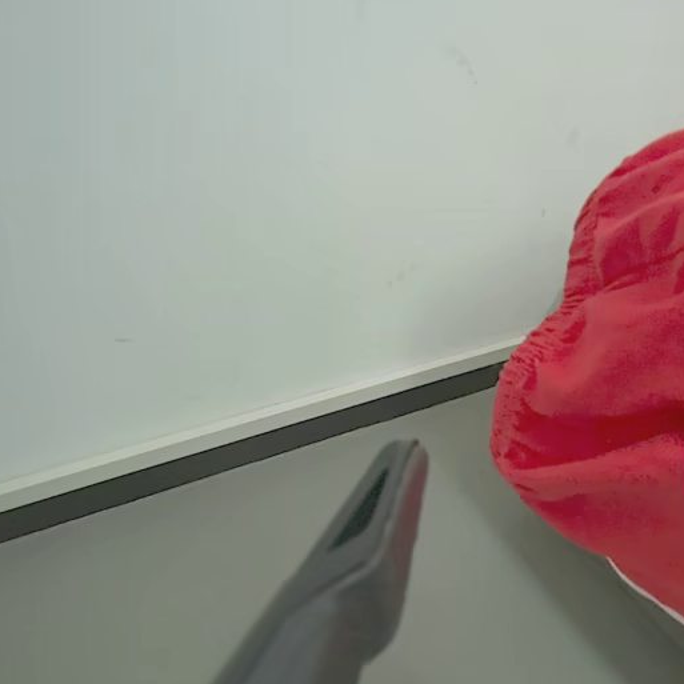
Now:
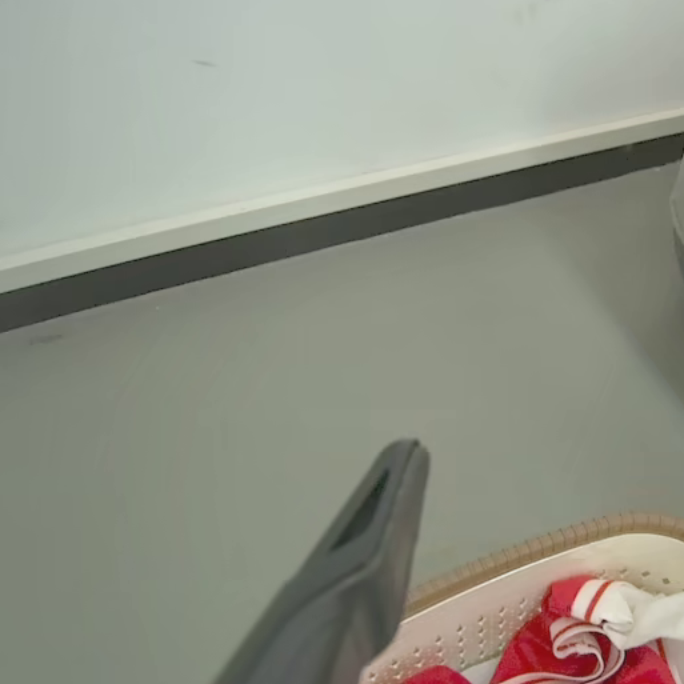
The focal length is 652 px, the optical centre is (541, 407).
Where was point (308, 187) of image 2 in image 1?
[209, 424]
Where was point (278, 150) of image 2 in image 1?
[182, 398]
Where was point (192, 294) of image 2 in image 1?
[98, 523]
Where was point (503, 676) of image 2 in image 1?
out of view
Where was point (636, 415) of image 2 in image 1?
[499, 604]
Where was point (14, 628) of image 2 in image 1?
out of view
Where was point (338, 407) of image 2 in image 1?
[229, 621]
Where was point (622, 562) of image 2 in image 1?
out of view
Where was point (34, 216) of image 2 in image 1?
out of view
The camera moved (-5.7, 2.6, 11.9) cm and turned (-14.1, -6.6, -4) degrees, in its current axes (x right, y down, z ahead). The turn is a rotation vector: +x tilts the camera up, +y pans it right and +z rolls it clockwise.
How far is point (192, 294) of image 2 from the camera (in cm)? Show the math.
In image 1: (98, 523)
Lens distortion: too large to triangulate
Estimated depth ≈ 61.2 cm
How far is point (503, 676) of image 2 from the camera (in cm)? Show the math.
In image 1: out of view, so can't triangulate
Estimated depth ≈ 37.1 cm
